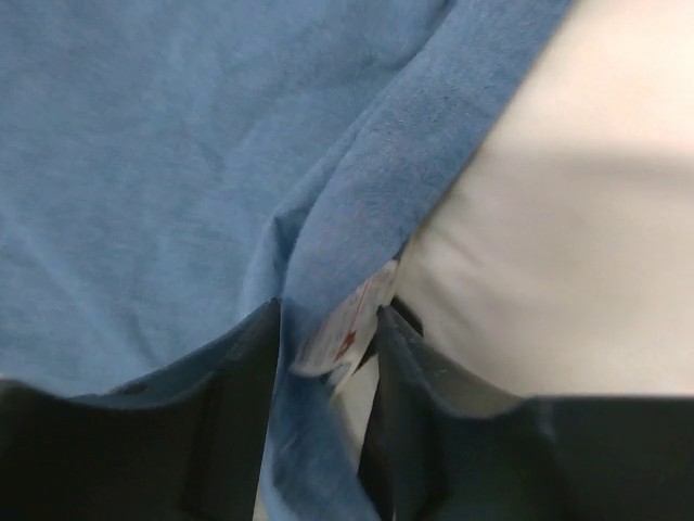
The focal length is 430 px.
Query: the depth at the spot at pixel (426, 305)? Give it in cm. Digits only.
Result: 15.6
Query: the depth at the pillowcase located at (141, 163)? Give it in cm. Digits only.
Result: 20.6
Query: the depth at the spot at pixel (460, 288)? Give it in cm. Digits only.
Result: 14.8
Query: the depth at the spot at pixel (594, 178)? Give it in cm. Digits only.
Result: 13.2
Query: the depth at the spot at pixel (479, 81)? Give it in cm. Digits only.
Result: 14.2
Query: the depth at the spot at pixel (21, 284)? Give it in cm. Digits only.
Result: 21.4
